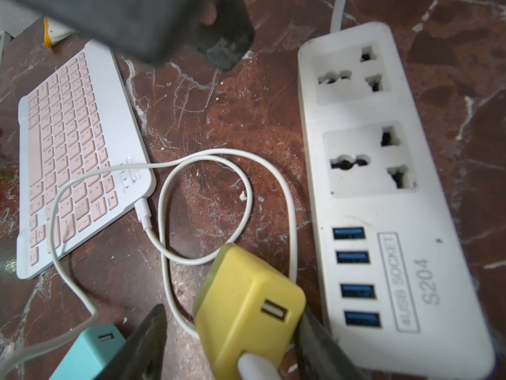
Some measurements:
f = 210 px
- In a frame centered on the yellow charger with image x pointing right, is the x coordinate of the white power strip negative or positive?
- positive
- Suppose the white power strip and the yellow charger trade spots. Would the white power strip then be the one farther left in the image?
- yes
